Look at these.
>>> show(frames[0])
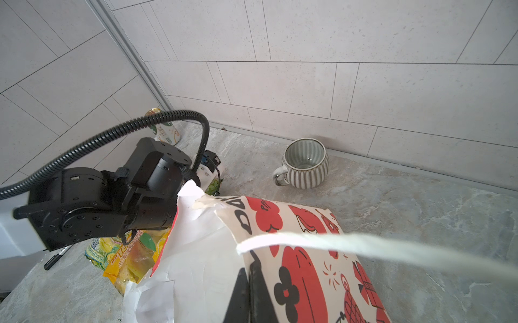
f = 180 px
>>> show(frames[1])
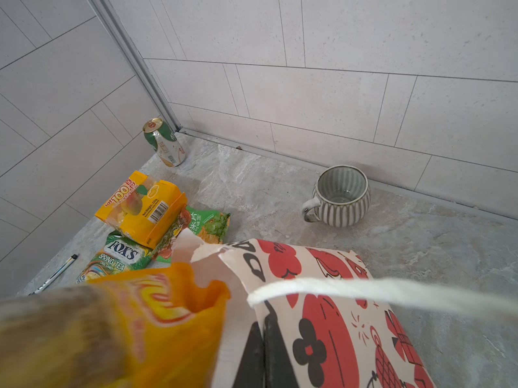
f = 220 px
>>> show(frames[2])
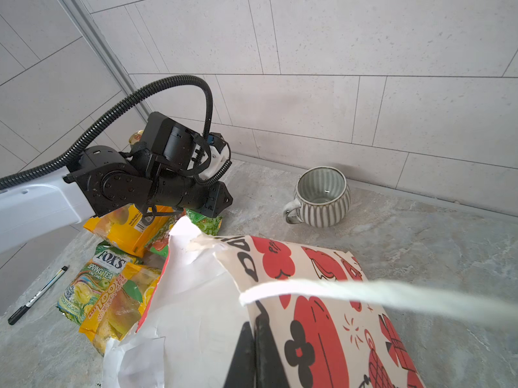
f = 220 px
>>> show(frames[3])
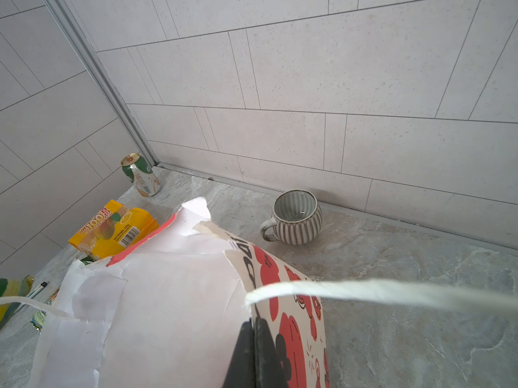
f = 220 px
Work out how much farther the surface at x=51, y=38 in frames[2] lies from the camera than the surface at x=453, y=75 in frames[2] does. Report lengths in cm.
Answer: 22.8 cm.
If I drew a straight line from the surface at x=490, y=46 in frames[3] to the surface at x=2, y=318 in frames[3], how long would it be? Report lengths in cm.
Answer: 95.6 cm.
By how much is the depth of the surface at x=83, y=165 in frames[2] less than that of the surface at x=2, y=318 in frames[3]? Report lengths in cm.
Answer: 20.3 cm.
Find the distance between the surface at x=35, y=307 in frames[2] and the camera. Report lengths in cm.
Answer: 47.5 cm.
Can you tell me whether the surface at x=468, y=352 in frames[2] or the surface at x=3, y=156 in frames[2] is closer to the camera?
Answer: The surface at x=468, y=352 in frames[2].
